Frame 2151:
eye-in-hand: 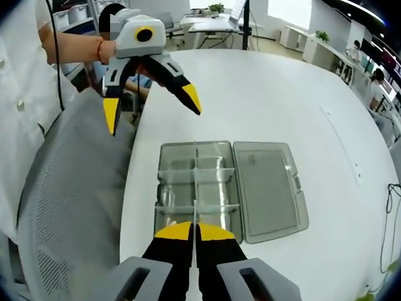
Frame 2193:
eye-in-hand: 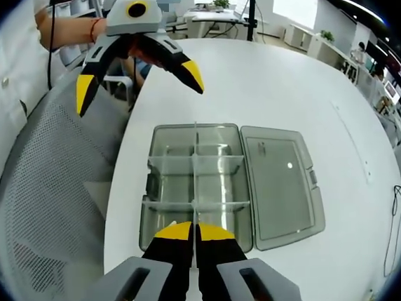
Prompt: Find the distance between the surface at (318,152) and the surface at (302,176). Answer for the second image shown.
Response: 10.4 cm

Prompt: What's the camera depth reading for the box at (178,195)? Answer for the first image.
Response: 23.8 cm

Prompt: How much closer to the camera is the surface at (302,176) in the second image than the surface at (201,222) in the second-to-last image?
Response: 3.3 cm

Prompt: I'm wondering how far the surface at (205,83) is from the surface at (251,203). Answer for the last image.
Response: 28.9 cm

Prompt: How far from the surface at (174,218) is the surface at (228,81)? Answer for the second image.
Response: 32.3 cm

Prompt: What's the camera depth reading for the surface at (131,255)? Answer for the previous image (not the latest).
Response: 17.8 cm

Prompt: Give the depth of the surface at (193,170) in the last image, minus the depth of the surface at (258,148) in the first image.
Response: -5.5 cm

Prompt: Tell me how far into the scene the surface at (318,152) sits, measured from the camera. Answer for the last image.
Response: 22.6 cm

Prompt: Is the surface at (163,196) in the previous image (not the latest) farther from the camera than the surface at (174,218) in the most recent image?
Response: yes

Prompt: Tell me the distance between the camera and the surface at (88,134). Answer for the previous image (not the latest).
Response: 21.8 cm

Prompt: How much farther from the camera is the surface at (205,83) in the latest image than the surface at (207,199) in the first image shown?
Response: 9.8 cm

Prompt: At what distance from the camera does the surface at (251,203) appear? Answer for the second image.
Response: 14.4 cm

